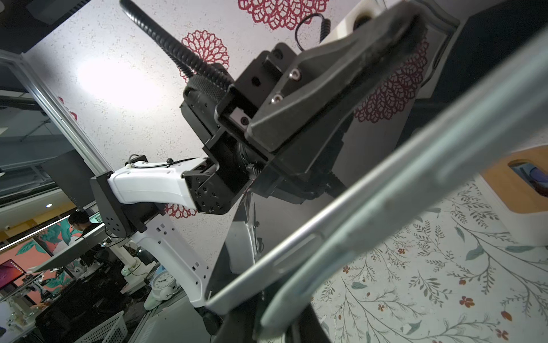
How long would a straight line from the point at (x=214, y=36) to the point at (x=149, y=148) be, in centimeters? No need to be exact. About 42 centimetres.
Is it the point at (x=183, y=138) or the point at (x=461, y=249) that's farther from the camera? The point at (x=183, y=138).
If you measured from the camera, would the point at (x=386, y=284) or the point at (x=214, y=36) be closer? The point at (x=386, y=284).
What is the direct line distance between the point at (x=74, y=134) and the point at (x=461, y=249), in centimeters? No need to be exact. About 108 centimetres.
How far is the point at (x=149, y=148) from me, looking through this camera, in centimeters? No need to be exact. About 68 centimetres.
